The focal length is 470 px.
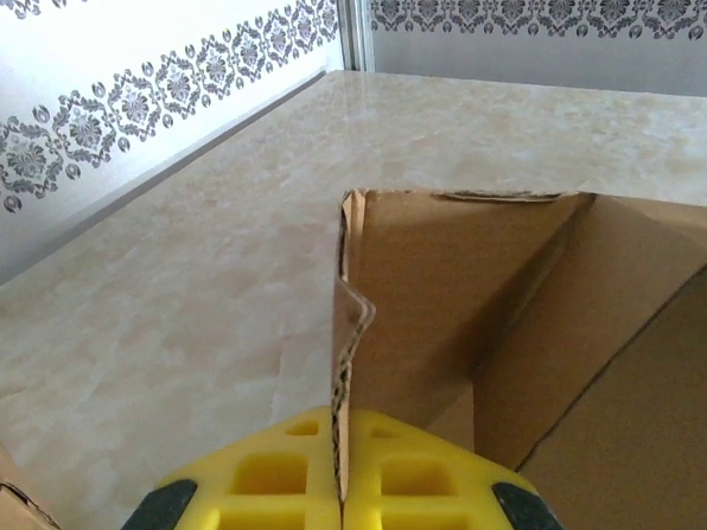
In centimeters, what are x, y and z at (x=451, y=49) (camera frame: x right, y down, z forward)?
(14.4, -31.8, 68.6)

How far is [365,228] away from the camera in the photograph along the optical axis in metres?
0.094

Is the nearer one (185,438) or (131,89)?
(185,438)

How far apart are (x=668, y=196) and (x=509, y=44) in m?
0.367

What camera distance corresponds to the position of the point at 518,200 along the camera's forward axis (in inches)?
3.86

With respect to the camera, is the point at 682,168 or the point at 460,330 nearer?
the point at 460,330

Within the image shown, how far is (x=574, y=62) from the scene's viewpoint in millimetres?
616

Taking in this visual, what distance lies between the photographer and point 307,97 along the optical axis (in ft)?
2.056

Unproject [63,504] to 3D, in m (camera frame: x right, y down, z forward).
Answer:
(-0.144, 0.119, 0.226)

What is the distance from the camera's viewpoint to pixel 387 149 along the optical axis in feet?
1.594

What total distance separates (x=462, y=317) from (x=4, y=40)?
433 millimetres

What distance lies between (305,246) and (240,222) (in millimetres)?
74

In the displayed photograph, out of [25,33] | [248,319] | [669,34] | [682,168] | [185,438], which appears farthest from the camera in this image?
[669,34]

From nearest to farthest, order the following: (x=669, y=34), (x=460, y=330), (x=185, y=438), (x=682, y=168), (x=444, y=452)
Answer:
(x=444, y=452) < (x=460, y=330) < (x=185, y=438) < (x=682, y=168) < (x=669, y=34)

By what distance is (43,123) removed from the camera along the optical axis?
39.4cm

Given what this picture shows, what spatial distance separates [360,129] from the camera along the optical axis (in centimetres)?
53.0

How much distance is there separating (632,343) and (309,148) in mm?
464

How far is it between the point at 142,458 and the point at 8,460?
0.222 feet

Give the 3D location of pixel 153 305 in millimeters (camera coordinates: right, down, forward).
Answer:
(-145, 29, 334)

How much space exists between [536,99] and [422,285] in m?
0.526

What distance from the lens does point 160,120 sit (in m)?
0.493

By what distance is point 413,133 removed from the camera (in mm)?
510

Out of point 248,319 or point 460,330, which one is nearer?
point 460,330
